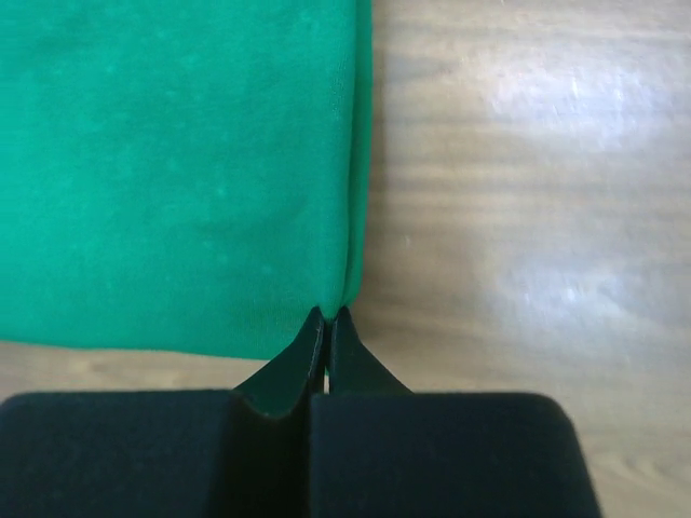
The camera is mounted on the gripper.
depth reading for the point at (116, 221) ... 16 centimetres
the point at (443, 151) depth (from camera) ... 14 centimetres
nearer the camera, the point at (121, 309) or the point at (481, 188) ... the point at (481, 188)
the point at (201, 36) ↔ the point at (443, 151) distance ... 9 centimetres
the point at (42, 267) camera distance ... 17 centimetres
